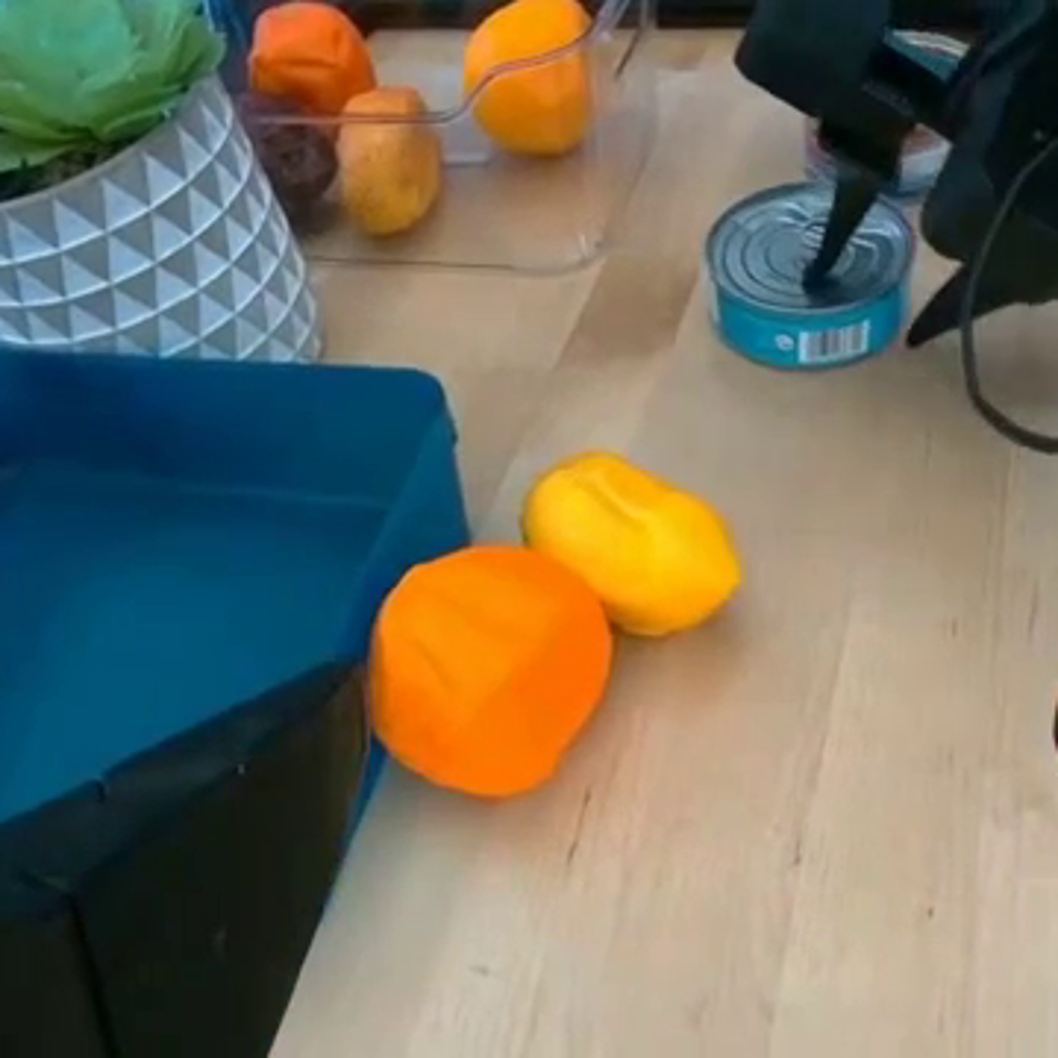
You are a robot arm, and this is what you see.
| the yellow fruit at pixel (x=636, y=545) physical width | 5 cm. |
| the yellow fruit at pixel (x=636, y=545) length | 8 cm. |
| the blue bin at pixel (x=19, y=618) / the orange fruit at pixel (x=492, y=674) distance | 21 cm. |
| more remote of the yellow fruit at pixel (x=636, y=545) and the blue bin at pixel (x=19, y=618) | The blue bin. |
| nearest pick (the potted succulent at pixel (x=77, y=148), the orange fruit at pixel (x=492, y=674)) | The orange fruit. |
